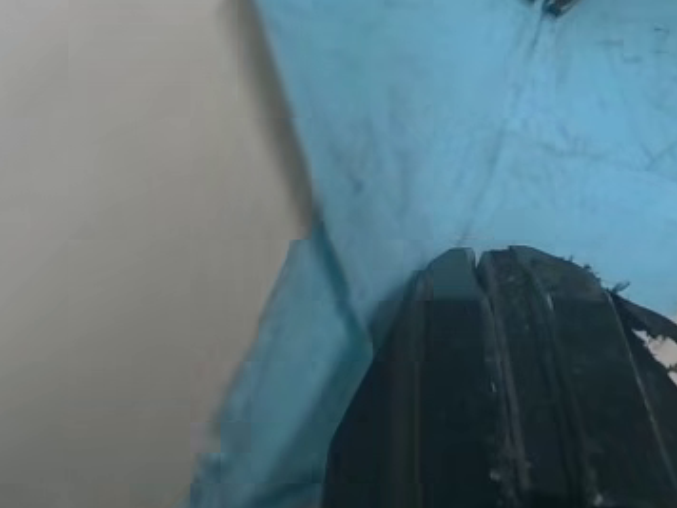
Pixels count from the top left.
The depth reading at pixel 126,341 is 9.1 cm.
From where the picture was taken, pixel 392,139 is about 10.3 cm away.
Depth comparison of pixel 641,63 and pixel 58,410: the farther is pixel 641,63.
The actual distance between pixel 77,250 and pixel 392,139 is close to 4.2 cm.
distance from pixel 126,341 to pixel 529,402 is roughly 5.0 cm
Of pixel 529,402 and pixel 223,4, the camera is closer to pixel 529,402.
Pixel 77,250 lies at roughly 9.4 cm from the camera.
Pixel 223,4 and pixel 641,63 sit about 6.7 cm from each other.
